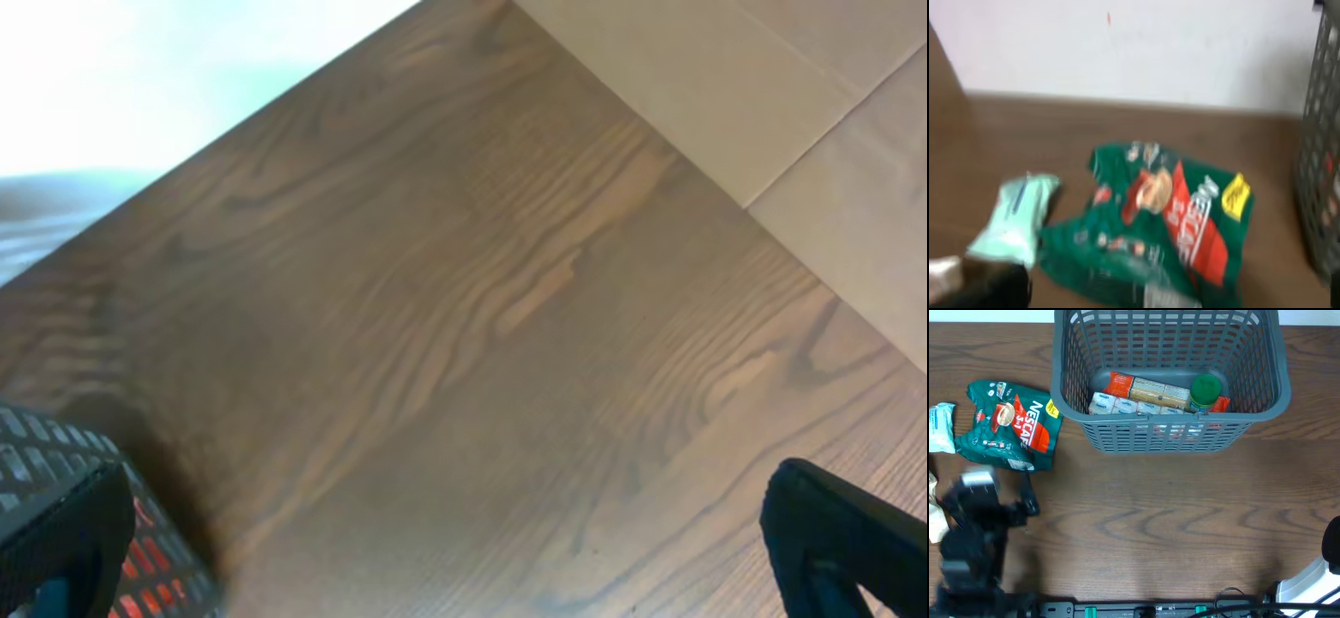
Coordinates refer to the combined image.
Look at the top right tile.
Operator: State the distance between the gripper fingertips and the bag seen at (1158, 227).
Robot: 21.7 centimeters
